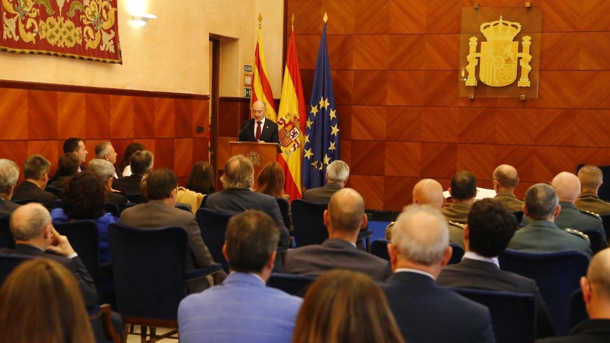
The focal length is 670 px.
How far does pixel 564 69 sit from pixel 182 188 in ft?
21.6

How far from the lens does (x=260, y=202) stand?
16.6ft

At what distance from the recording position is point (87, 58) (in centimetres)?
790

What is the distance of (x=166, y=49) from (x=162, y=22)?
375mm

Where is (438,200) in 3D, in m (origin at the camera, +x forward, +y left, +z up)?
(4.59, -0.91, -0.20)

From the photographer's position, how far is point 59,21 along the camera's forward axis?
24.4ft

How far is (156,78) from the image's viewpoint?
9250 millimetres

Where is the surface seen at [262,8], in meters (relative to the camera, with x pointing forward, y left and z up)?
(11.41, 0.72, 2.77)

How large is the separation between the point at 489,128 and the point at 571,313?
7931 mm

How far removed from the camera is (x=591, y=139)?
9922 millimetres

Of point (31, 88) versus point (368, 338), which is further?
point (31, 88)

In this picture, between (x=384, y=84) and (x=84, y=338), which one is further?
(x=384, y=84)

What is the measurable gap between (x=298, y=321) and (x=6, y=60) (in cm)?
630

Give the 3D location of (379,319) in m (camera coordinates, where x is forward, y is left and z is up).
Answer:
(1.50, -0.17, -0.33)

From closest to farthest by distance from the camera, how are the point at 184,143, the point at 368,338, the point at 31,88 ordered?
the point at 368,338 → the point at 31,88 → the point at 184,143

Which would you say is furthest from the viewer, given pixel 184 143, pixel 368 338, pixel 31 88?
pixel 184 143

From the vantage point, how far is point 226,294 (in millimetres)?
2250

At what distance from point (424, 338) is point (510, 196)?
11.7 ft

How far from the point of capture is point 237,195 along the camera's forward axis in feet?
16.9

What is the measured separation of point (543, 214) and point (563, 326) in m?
0.68

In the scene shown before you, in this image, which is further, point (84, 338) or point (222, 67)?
point (222, 67)

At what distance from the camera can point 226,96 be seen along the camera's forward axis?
36.5 ft

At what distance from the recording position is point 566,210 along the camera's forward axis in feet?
15.7
